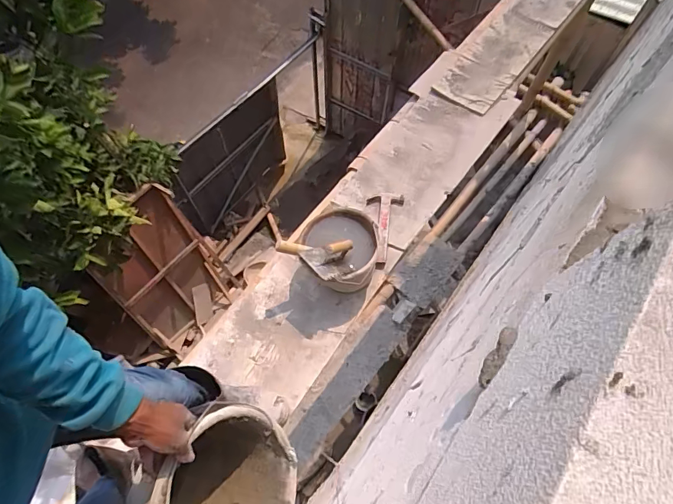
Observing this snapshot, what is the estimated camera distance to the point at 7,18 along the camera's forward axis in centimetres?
173.1

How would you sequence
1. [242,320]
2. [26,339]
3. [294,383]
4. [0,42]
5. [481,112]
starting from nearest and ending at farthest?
[26,339]
[294,383]
[242,320]
[481,112]
[0,42]

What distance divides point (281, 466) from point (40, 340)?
1.607 feet

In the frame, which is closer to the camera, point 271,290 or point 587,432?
point 587,432

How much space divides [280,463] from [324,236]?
2.166ft

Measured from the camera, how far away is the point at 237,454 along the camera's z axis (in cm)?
85.0

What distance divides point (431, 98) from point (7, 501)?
5.294 feet

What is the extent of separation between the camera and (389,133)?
1611mm

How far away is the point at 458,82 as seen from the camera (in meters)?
1.661

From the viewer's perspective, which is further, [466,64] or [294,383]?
[466,64]

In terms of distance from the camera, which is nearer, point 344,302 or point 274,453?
point 274,453

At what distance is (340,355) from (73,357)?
247.5cm

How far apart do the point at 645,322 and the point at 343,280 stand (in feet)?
3.125

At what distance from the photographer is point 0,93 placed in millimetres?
1711

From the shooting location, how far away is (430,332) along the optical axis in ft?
6.913

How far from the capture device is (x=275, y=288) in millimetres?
1320

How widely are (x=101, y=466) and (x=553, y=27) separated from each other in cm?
213.5

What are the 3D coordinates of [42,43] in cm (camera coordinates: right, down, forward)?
(-126.6, -89.6, 185.7)

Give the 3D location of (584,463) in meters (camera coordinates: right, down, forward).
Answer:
(0.101, 0.086, 0.175)

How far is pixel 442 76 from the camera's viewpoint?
1.656 meters

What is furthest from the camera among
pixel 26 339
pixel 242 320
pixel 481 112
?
pixel 481 112

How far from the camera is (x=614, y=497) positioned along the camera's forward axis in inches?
6.71

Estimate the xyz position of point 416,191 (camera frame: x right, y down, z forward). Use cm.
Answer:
(27.2, -20.8, 147.0)
